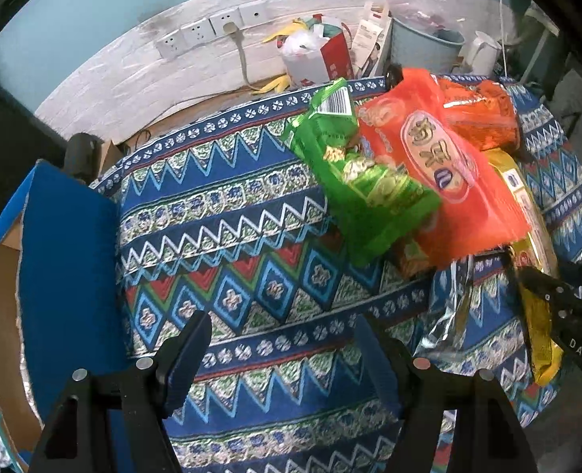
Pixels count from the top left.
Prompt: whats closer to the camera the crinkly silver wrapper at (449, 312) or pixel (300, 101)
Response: the crinkly silver wrapper at (449, 312)

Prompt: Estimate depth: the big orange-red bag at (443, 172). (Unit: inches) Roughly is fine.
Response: about 5 in

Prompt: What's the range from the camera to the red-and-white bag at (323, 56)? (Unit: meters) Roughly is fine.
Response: about 0.46 m

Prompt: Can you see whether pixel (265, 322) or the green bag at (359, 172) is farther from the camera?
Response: pixel (265, 322)

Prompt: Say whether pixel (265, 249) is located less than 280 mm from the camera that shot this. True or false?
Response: true

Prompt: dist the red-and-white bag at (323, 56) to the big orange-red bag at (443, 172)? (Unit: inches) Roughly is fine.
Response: about 20 in

